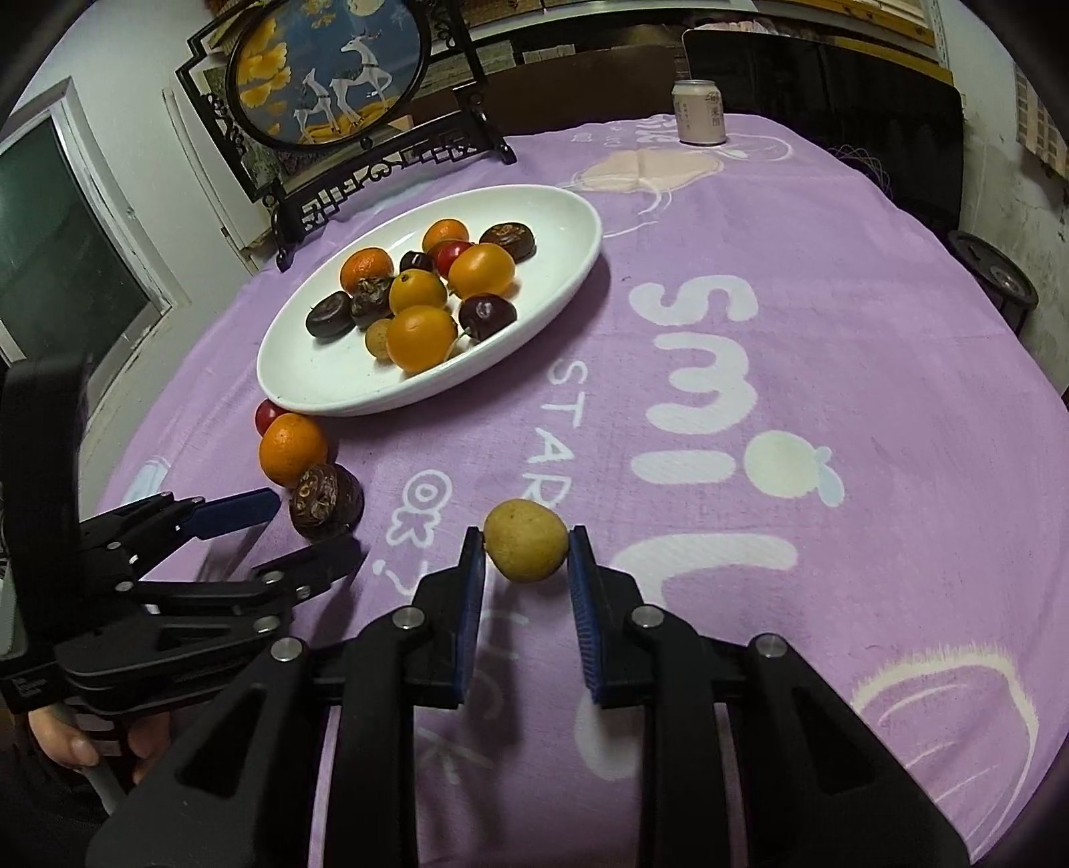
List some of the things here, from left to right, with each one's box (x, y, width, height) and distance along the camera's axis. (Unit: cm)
1. red cherry tomato: [255, 399, 32, 38]; 21.7 cm
2. white oval plate: [257, 185, 345, 231]; 25.3 cm
3. orange citrus fruit: [259, 413, 69, 75]; 18.0 cm
4. dark purple fruit: [289, 463, 76, 79]; 16.5 cm
5. dark purple fruit: [306, 290, 48, 49]; 26.3 cm
6. orange citrus fruit: [339, 247, 55, 47]; 27.7 cm
7. dark purple fruit: [350, 276, 44, 53]; 25.1 cm
8. orange citrus fruit: [386, 306, 72, 68]; 19.5 cm
9. orange citrus fruit: [389, 268, 59, 47]; 22.2 cm
10. dark purple fruit: [399, 251, 35, 21]; 26.6 cm
11. orange citrus fruit: [422, 218, 48, 34]; 27.4 cm
12. red cherry tomato: [431, 240, 42, 38]; 25.2 cm
13. orange citrus fruit: [449, 243, 66, 57]; 22.1 cm
14. dark purple fruit: [458, 294, 59, 49]; 19.7 cm
15. dark purple fruit: [480, 222, 55, 41]; 25.5 cm
16. beige drink can: [672, 79, 55, 67]; 34.6 cm

